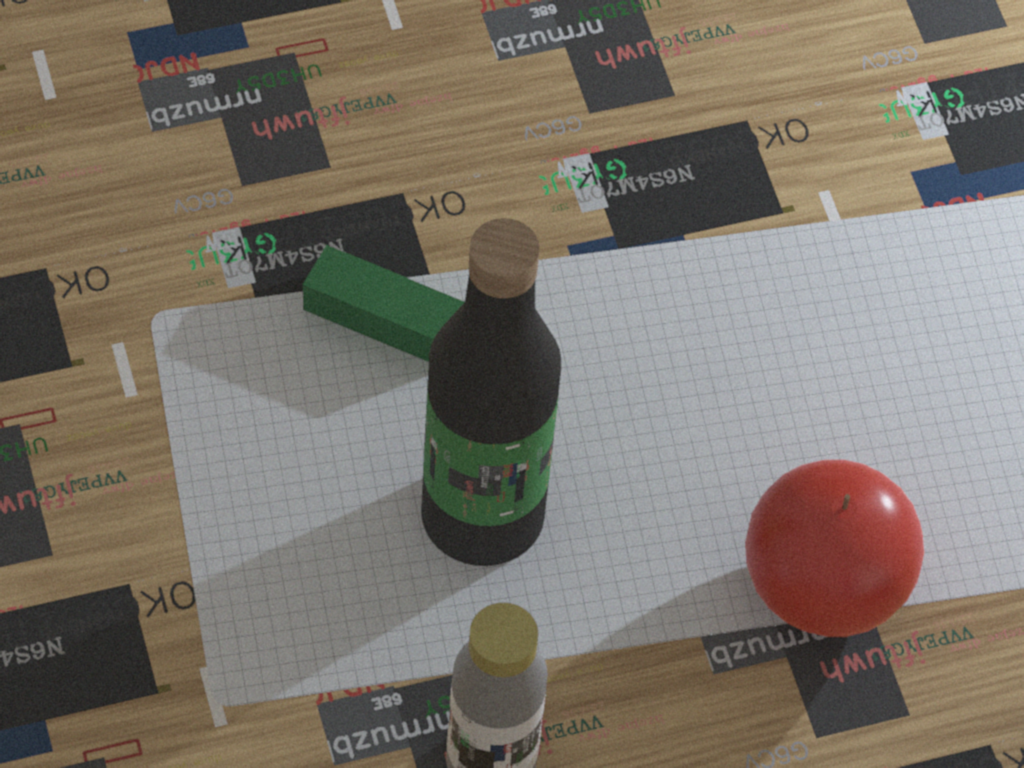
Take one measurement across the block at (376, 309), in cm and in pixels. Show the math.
True size ≈ 3.4 cm
Edge pixels: (366, 335), (392, 272)
Size in pixels = √((392 − 366)² + (335 − 272)²) = 68 px
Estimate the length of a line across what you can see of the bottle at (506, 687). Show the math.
True size ≈ 4.1 cm
Edge pixels: (452, 683), (545, 690)
Size in pixels = √((545 − 452)² + (690 − 683)²) = 93 px
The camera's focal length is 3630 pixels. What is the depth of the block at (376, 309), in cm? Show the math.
Distance = focal length × true size / size in pixels = 3630 × 3.4 / 68 = 181.5 cm
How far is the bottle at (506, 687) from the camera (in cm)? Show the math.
Distance = focal length × true size / size in pixels = 3630 × 4.1 / 93 = 160.0 cm
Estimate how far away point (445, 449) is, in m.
1.658
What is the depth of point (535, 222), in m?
1.841
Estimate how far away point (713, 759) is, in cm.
168.9
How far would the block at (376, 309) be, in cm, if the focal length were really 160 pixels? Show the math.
Distance = focal length × true size / size in pixels = 160 × 3.4 / 68 = 8.0 cm
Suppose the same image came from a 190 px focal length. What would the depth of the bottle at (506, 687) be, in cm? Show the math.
Distance = focal length × true size / size in pixels = 190 × 4.1 / 93 = 8.4 cm
